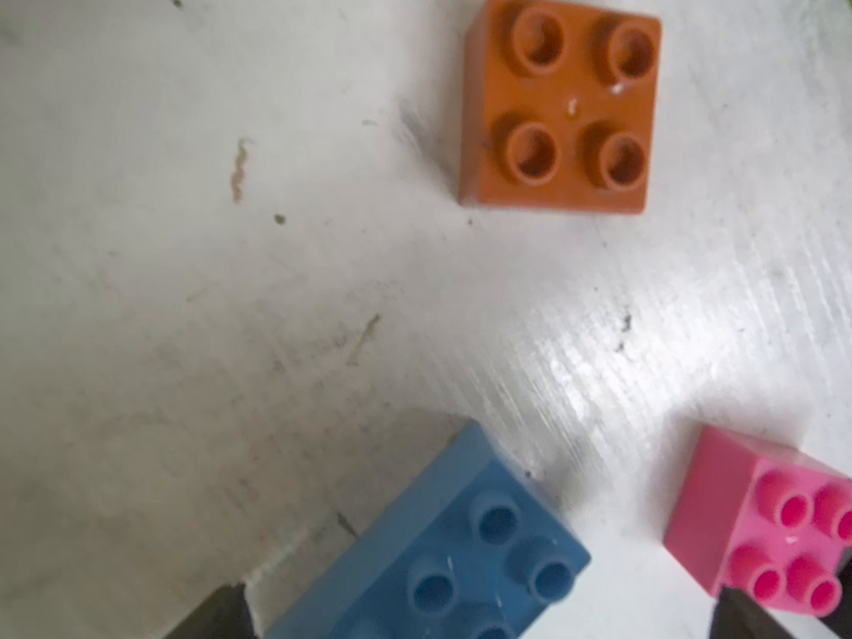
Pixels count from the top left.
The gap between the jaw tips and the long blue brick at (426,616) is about 10 millimeters.
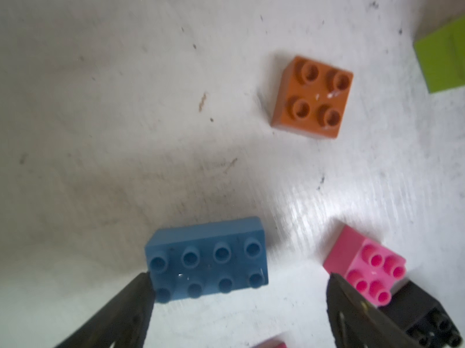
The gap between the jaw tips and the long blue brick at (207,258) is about 19 millimeters.
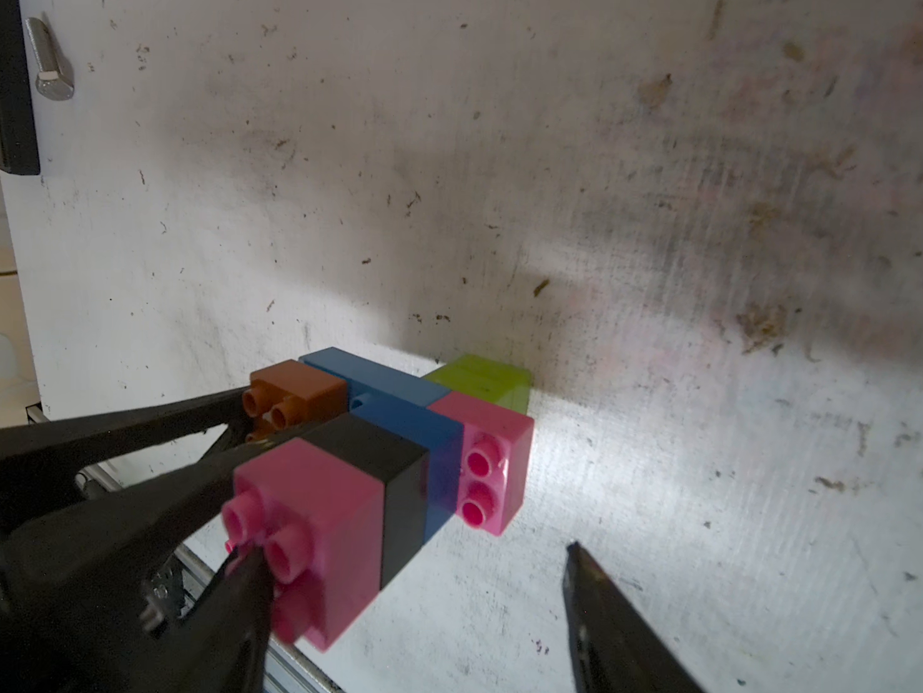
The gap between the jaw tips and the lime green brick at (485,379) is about 87 millimeters.
